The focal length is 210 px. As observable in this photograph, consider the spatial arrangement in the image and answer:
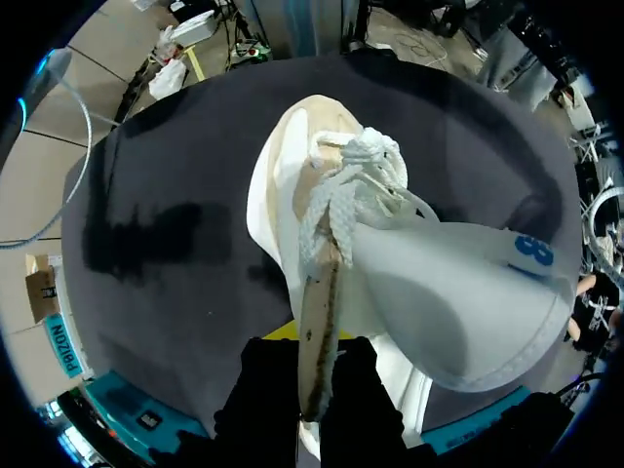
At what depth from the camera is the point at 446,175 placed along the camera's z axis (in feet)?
0.672

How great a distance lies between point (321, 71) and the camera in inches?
8.48

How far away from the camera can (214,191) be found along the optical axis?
0.233 metres

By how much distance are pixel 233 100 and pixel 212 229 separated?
0.183 meters

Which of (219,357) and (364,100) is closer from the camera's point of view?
(364,100)

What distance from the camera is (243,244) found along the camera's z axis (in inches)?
9.08

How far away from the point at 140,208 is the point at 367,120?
35.7 cm

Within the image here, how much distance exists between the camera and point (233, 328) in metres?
0.236

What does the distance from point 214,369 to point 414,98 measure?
1.578 feet

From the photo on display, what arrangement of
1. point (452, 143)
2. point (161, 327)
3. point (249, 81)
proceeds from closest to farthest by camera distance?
point (452, 143), point (249, 81), point (161, 327)

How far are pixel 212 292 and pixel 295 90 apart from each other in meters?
0.285

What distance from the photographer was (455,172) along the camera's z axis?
203mm

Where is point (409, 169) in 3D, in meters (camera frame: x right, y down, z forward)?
(0.116, -0.081, 0.210)

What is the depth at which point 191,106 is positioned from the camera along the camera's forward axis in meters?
0.234

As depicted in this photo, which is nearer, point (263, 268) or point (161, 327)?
point (263, 268)

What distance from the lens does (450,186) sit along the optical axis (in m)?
0.205

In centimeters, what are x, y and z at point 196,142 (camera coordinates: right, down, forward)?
(-15.9, -13.4, 23.3)

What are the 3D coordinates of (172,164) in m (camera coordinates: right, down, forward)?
(-0.203, -0.110, 0.239)

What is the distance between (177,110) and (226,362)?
1.308ft

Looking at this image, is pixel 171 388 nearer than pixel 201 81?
No

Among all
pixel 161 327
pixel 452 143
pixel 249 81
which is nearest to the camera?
pixel 452 143

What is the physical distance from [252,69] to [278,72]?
0.047 m

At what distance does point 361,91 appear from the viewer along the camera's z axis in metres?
0.212
